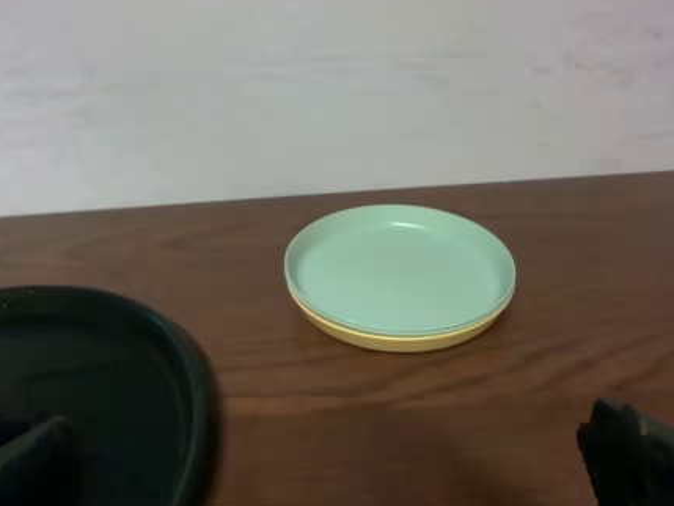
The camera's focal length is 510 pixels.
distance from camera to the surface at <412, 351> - 0.368 meters
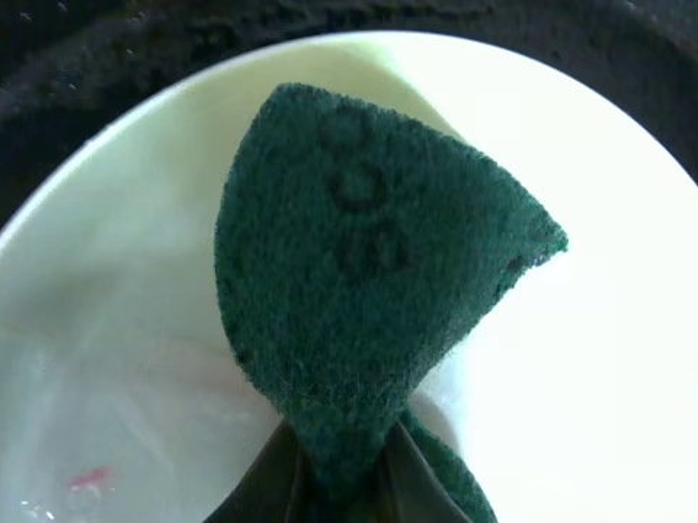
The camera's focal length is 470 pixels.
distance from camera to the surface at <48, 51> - 0.094 meters
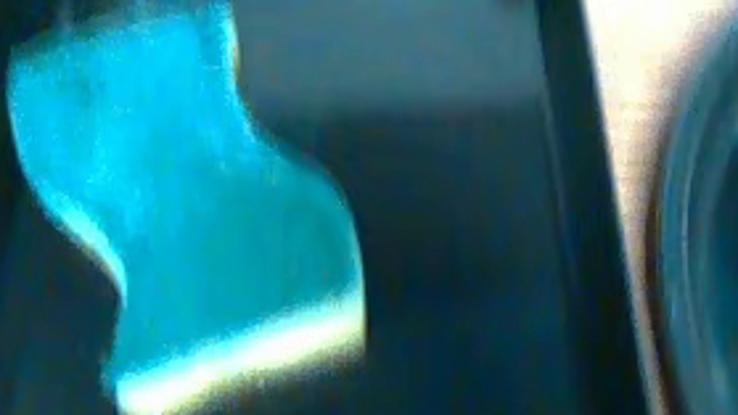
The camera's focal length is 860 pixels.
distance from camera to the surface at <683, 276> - 0.243 meters
